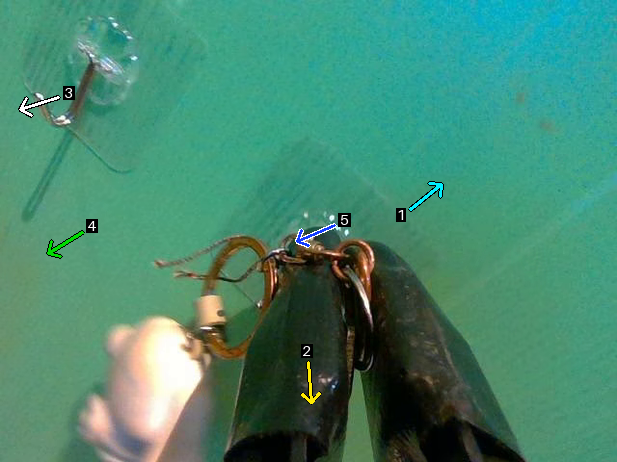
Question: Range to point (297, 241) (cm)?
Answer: 10.4 centimeters from the camera.

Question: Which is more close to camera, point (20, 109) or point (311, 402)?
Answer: Point (311, 402) is in front.

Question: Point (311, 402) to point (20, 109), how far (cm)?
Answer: Best guess: 19.2 centimeters.

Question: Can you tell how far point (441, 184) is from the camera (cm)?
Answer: About 12.0 centimeters from the camera.

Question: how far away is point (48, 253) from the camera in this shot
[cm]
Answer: Estimated at 18.6 centimeters.

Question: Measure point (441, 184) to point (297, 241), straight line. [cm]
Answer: Around 5.0 centimeters, point to point.

